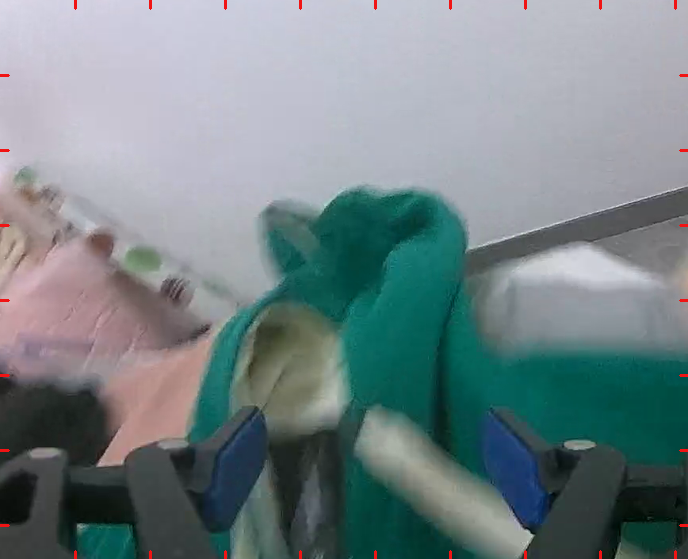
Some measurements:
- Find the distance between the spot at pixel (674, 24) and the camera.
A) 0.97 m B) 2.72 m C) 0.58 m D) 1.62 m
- A
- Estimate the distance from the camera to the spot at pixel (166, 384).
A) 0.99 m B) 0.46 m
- B
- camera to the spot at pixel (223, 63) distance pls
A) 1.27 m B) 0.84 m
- A
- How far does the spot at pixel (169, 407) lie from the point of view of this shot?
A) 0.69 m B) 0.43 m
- B
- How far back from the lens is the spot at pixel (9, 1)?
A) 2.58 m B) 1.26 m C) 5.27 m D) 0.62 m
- B
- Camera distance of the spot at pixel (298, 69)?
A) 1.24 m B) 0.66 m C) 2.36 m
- A
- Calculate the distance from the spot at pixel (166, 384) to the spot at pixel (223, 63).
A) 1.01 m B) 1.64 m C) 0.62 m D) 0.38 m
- A
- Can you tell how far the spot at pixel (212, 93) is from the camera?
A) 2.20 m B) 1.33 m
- B
